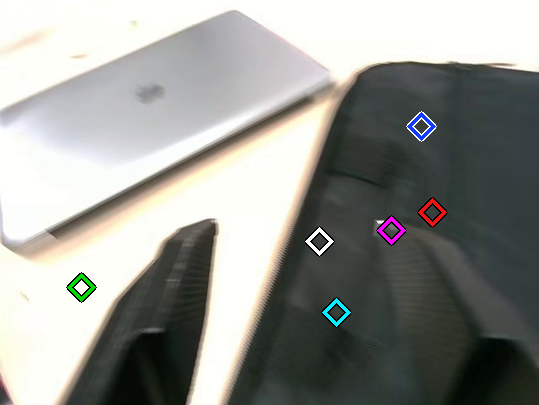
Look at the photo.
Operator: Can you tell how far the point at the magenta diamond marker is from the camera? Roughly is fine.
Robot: 10 cm
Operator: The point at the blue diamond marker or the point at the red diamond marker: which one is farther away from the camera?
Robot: The point at the blue diamond marker
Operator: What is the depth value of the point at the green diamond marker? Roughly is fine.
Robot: 20 cm
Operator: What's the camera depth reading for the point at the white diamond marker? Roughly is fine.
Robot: 20 cm
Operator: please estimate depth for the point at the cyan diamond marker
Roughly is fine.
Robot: 17 cm
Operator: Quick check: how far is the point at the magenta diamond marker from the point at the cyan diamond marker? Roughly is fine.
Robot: 9 cm
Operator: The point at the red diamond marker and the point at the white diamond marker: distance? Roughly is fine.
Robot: 7 cm
